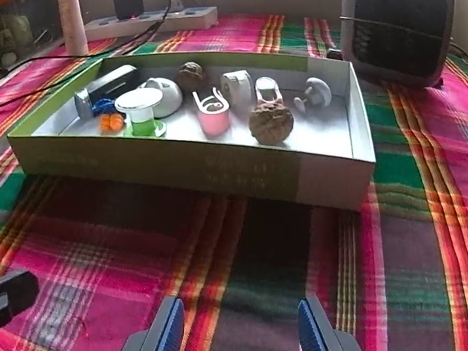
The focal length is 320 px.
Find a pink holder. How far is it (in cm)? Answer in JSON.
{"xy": [214, 117], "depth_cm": 21.7}
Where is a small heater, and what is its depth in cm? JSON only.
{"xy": [395, 20], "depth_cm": 24.4}
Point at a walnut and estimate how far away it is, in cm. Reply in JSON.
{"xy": [271, 123], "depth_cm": 19.8}
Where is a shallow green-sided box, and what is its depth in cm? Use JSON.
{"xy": [187, 163], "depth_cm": 17.1}
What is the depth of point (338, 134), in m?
0.223
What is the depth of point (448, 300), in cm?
13.4
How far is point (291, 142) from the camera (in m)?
0.217
